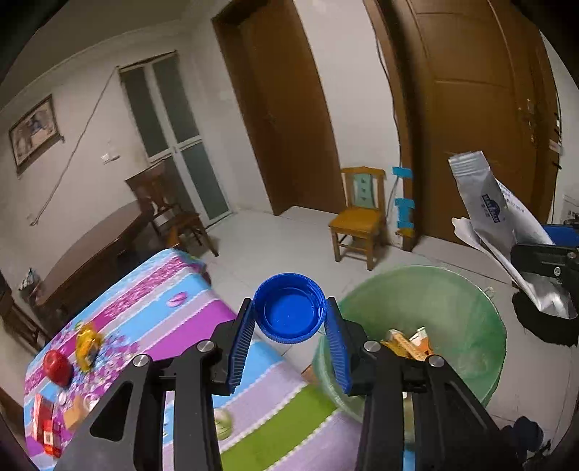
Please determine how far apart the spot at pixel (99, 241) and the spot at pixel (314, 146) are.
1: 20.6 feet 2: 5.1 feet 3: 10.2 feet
2
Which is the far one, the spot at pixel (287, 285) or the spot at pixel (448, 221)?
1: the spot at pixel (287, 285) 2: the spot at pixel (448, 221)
2
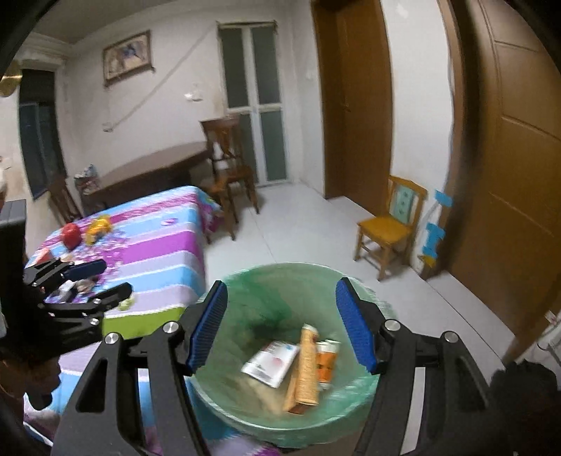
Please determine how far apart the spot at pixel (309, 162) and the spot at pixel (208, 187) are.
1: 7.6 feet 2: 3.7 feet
2
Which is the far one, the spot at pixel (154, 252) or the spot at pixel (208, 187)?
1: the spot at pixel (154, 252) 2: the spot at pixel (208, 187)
2
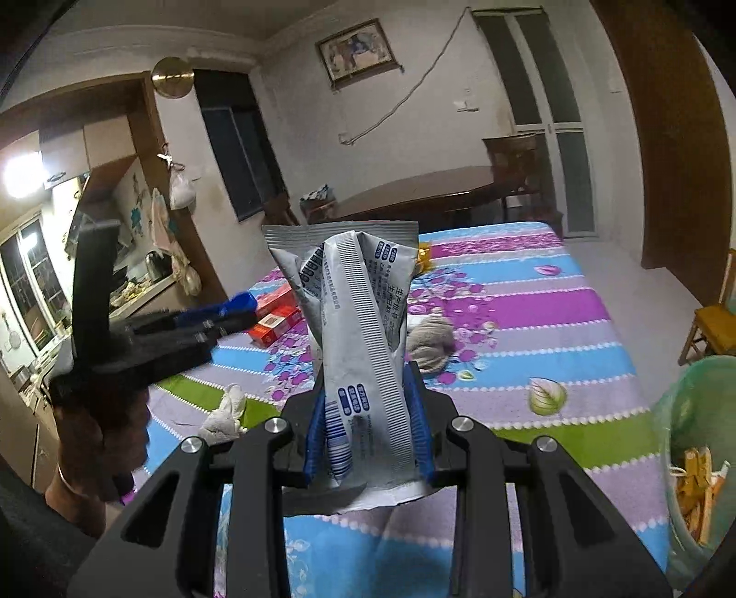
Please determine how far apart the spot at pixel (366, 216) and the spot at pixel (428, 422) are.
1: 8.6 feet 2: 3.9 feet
2
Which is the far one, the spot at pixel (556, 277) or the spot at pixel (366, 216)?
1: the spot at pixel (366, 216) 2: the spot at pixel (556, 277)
1
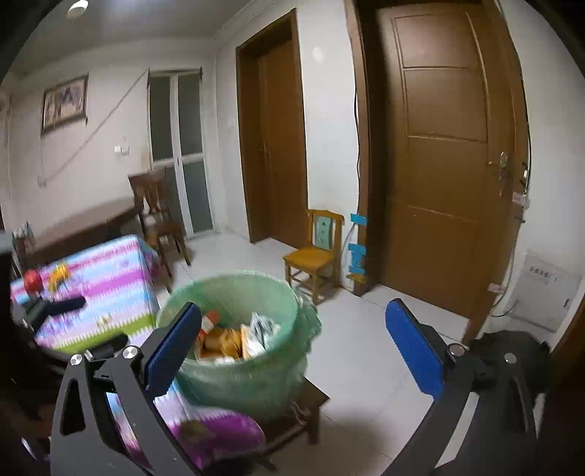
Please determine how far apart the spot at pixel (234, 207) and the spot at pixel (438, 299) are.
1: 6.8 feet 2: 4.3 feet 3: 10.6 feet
1
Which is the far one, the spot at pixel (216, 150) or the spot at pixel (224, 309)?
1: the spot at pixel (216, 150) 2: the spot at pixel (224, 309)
1
